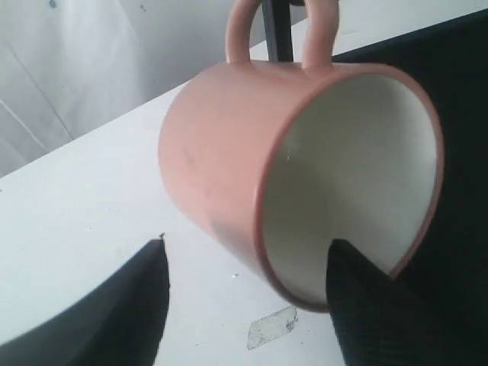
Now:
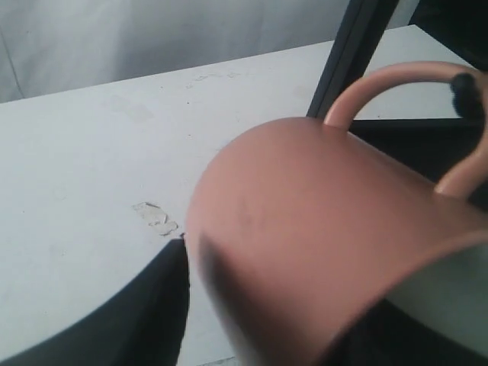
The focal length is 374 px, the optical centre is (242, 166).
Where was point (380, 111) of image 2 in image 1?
hidden
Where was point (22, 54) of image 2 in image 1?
[64, 106]
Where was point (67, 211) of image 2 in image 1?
[127, 218]
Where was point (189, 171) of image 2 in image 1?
hidden
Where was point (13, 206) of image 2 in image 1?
[85, 225]
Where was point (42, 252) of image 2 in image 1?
[114, 255]
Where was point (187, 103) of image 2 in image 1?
hidden
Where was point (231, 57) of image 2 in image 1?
hidden
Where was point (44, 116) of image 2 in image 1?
[93, 150]
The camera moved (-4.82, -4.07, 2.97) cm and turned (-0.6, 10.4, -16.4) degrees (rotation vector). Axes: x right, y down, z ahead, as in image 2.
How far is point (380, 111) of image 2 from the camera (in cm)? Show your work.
Match in image 1: hidden, so can't triangulate
Estimated depth ~ 56.9 cm
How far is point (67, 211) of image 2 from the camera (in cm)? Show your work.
Match in image 1: (127, 218)
Lens distortion: small
With the camera's turn undone = (127, 218) rotated by (0.6, -10.4, 16.4) degrees = (38, 171)
Disparity in y = 171 - 211 = -40 px
Pixels from centre = 171 - 166 = 5 px
Depth = (focal length * move down - pixels from centre * move ahead) / disparity = (374 * (-4.07) - 5 * 2.97) / (-40) = (-1522.18 - 14.85) / (-40) = -1537.03 / (-40) = 38.4 cm
